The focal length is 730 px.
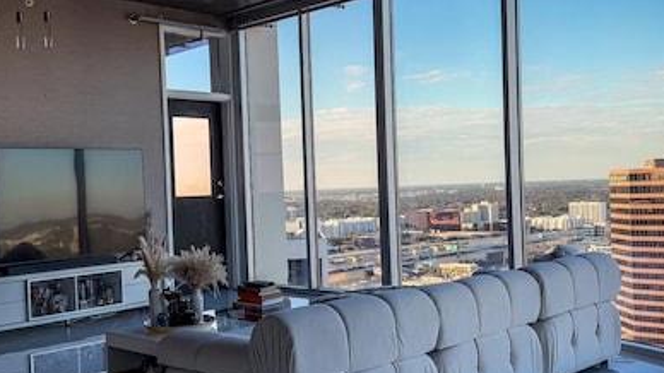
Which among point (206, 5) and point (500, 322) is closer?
point (500, 322)

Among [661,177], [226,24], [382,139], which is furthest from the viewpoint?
[226,24]

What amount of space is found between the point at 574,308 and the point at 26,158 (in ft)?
15.2

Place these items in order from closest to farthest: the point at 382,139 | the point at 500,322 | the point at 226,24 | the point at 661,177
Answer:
the point at 500,322 → the point at 661,177 → the point at 382,139 → the point at 226,24

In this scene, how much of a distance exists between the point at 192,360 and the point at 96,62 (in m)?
4.79

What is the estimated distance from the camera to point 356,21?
7.15 meters

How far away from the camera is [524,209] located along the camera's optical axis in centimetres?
578

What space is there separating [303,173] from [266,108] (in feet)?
3.21

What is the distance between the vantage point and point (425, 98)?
6.52 metres

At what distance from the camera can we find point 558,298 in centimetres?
406

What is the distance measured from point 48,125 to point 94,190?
741mm

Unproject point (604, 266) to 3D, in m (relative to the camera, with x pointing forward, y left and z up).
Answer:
(4.44, -1.61, -0.47)

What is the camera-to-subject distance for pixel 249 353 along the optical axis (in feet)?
9.38

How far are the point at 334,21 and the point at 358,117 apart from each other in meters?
1.02

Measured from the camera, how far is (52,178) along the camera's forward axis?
6.44m

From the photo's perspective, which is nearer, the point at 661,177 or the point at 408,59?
the point at 661,177

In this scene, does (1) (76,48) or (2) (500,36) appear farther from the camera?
(1) (76,48)

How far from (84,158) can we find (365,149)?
2.64 meters

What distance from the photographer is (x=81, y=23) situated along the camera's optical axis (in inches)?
277

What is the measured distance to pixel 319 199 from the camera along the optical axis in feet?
25.1

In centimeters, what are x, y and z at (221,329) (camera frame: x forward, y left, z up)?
(409, 62, -80)

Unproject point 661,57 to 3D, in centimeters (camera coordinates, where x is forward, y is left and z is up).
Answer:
(479, -208, 82)

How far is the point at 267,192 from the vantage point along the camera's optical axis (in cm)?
828
